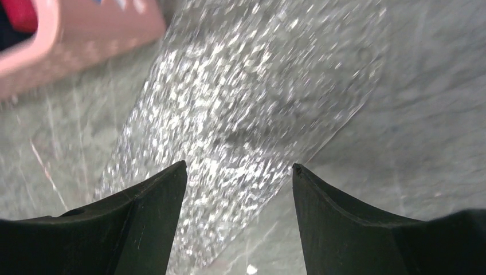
### What lateral offset do the fingertips have to make up to be aligned with the pink basket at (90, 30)? No need to be exact.
The side-to-side move that centers the gripper on the pink basket is 2 inches left.

